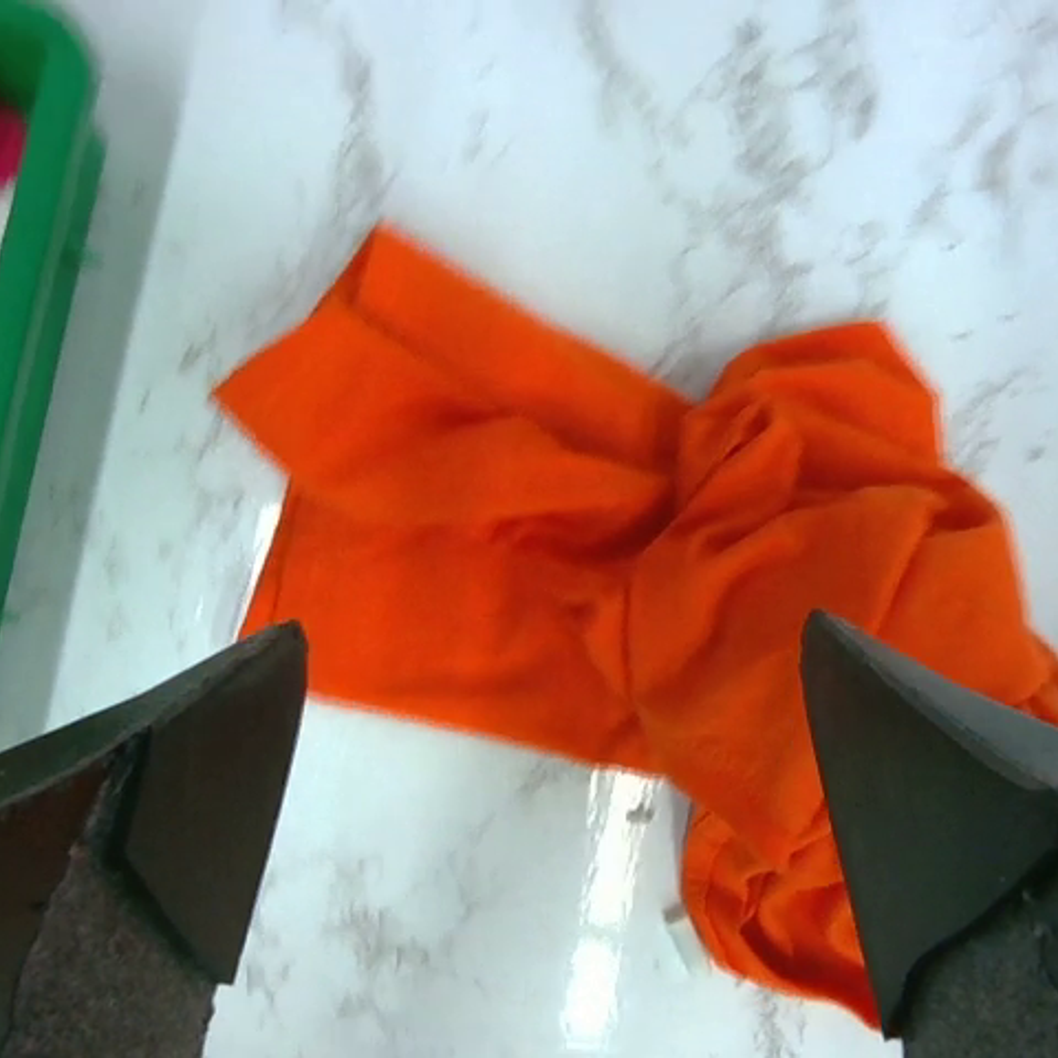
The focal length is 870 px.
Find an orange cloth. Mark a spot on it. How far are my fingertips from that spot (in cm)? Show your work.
Where the fingertips would meet: at (549, 641), depth ≈ 14.9 cm
Orange cloth: at (538, 552), depth ≈ 31.0 cm
Forward = object depth - fingertip depth = 31.0 - 14.9 = 16.1 cm
Right of the fingertips ≈ -0.6 cm
Down from the fingertips ≈ -1.2 cm
Distance = sqrt(forward^2 + right^2 + down^2) = sqrt(16.1^2 + (-0.6)^2 + (-1.2)^2) = 16.2 cm
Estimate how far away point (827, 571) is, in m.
0.269
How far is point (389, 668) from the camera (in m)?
0.319
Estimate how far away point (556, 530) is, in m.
0.309
